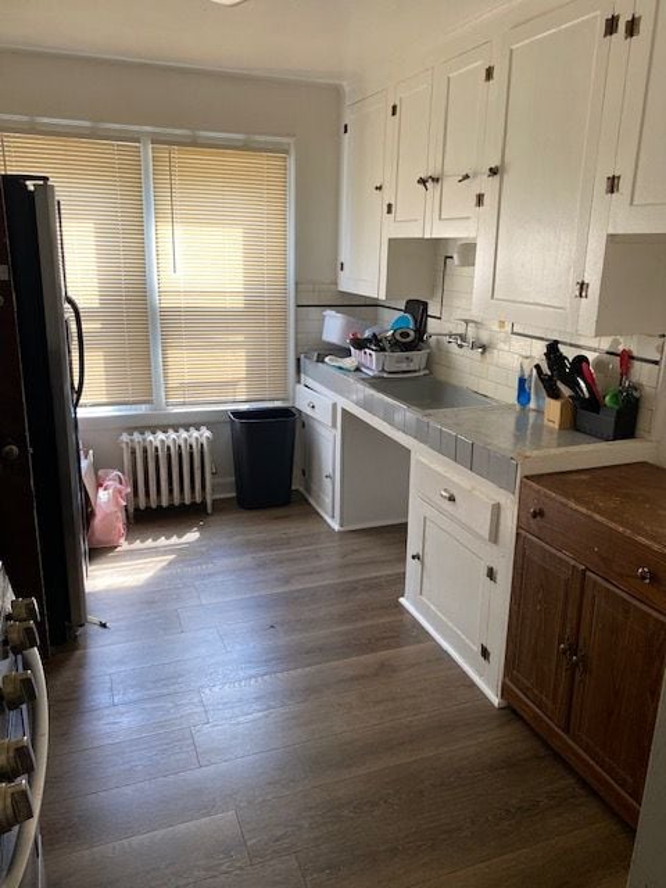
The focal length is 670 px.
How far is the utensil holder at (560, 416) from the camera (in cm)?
250.8
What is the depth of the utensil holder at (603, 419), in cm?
233.6
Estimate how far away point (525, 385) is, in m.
2.871
